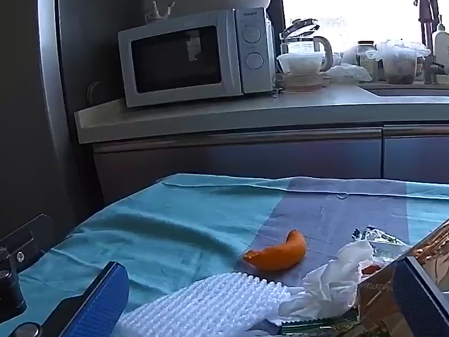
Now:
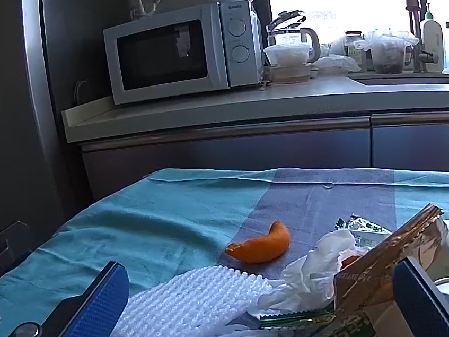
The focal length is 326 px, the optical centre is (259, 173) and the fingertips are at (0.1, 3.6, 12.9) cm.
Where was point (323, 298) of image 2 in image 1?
[344, 306]
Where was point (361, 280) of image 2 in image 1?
[385, 290]
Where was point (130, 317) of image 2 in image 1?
[154, 322]
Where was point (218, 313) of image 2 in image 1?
[241, 319]
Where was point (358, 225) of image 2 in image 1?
[374, 236]
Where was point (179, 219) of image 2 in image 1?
[195, 225]
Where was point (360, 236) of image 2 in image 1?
[376, 247]
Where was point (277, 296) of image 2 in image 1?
[297, 304]
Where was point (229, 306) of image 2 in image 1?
[251, 312]
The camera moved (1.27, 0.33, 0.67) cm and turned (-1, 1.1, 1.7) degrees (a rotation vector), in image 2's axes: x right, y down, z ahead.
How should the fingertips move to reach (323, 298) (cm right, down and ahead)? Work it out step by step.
In image 1: (344, 306)
Lens distortion: too large to triangulate
Depth by eye ≈ 16.8 cm
Right of the camera ≈ 3.5 cm
Down from the camera ≈ 6.9 cm
From the fingertips = (right, down, depth) - fingertips = (3.5, 6.9, 16.8) - (0.1, 3.6, 12.9) = (3.4, 3.3, 3.9) cm
Would closing now pinch that exact spot? no
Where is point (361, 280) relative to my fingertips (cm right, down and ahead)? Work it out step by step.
In image 1: (385, 290)
Lens distortion: too large to triangulate
Depth by eye ≈ 14.1 cm
Right of the camera ≈ 4.8 cm
Down from the camera ≈ 5.0 cm
From the fingertips = (right, down, depth) - fingertips = (4.8, 5.0, 14.1) - (0.1, 3.6, 12.9) = (4.7, 1.4, 1.2) cm
Would closing now pinch that exact spot? maybe
